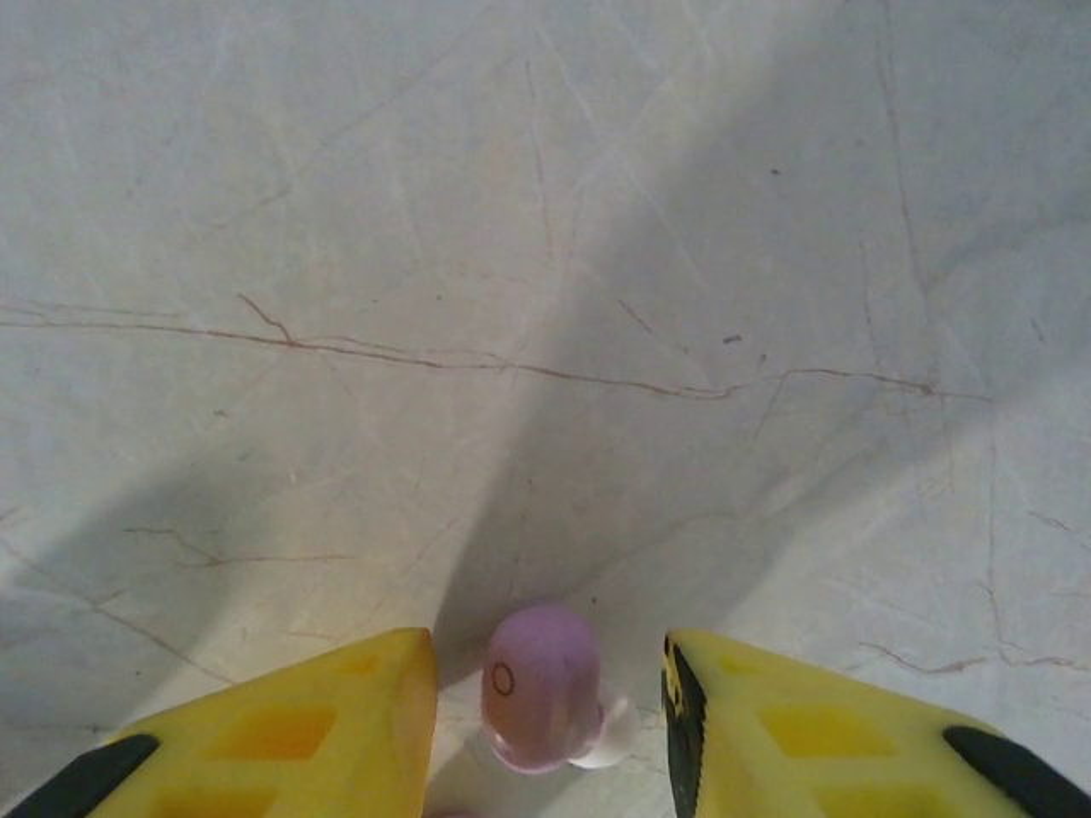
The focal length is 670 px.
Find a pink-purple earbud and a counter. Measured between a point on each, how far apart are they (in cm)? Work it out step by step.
Pink-purple earbud: at (541, 689), depth ≈ 8.6 cm
Counter: at (513, 256), depth ≈ 8.6 cm
Gap across the image ≈ 5.6 cm
Depth gap = 8.6 - 8.6 = 0.0 cm
Straight-line distance = √(gap across the image² + depth gap²) = √(5.6² + 0.0²) = 5.6 cm
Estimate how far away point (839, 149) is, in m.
0.095
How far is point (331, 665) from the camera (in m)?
0.078
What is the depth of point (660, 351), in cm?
9.4
